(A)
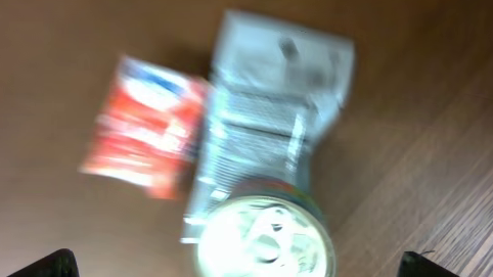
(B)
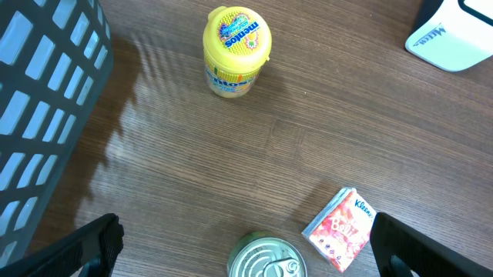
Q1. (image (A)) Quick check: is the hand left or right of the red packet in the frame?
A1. right

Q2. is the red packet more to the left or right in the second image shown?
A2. right

